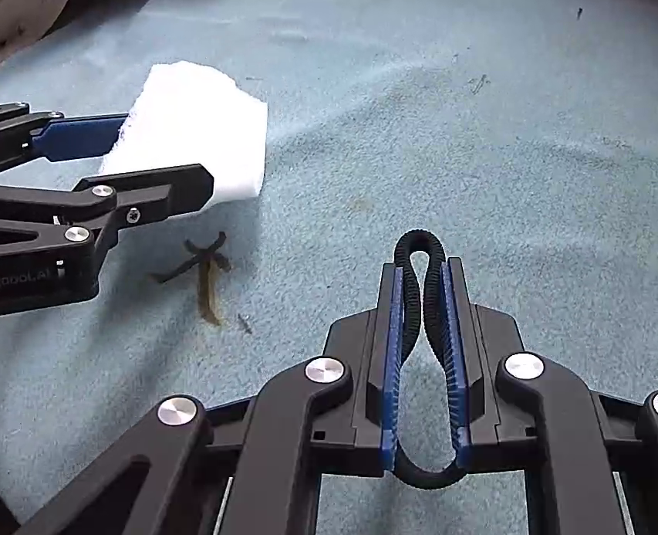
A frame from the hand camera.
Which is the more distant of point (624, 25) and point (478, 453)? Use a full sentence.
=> Of point (624, 25) and point (478, 453), the one sitting further away is point (624, 25).
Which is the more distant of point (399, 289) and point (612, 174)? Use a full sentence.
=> Of point (399, 289) and point (612, 174), the one sitting further away is point (612, 174).
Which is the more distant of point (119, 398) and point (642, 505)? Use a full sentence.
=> Of point (119, 398) and point (642, 505), the one sitting further away is point (119, 398).
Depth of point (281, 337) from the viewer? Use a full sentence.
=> The distance between the lens and point (281, 337) is 0.172 m.
